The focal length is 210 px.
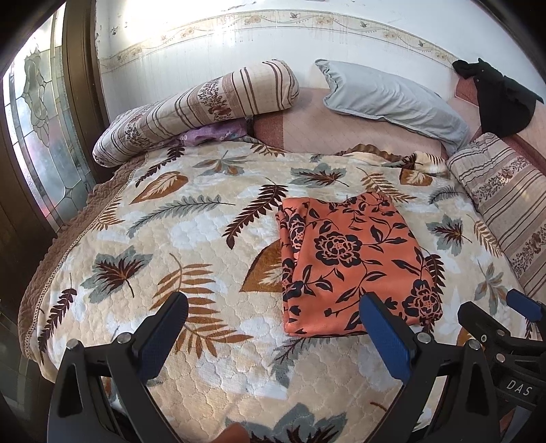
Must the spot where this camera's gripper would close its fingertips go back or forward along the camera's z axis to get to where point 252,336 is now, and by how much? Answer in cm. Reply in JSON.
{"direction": "forward", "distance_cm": 11.5}

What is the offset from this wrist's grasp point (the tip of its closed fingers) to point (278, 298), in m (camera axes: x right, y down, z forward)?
(0.009, 0.056, 0.156)

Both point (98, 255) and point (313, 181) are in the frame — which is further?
point (313, 181)

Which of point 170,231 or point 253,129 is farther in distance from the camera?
point 253,129

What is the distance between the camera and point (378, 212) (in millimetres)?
359

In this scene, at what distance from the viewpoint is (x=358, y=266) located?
271mm

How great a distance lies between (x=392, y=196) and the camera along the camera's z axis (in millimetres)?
470

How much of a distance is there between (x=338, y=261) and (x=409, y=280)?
0.360 feet

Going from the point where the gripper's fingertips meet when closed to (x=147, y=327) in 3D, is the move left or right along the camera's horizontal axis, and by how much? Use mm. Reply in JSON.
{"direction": "left", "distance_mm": 52}

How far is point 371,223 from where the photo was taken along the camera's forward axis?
0.332 meters

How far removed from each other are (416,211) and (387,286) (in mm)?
304

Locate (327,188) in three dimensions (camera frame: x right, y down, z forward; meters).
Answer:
(0.128, -0.108, 0.472)

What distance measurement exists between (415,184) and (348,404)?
0.614m

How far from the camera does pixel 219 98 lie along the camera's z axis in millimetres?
451

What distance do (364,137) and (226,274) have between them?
0.598 meters

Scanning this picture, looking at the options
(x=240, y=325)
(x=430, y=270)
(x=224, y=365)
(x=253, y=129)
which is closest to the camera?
(x=224, y=365)

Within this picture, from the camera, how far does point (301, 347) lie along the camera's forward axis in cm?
23.3

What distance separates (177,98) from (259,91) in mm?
238

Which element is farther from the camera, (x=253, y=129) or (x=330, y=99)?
(x=253, y=129)

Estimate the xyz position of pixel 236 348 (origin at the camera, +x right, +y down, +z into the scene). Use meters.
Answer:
(-0.045, 0.142, 0.232)

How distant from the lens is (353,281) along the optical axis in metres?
0.254

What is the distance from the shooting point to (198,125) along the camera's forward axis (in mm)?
534

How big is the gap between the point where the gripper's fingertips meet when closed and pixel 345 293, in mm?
148

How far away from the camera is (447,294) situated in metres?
0.268

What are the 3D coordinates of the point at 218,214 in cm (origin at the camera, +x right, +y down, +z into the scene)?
(-11.1, -4.1, 41.8)

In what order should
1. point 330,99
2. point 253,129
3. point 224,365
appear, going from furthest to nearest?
point 253,129, point 330,99, point 224,365

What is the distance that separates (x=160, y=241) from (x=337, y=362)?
0.355 meters
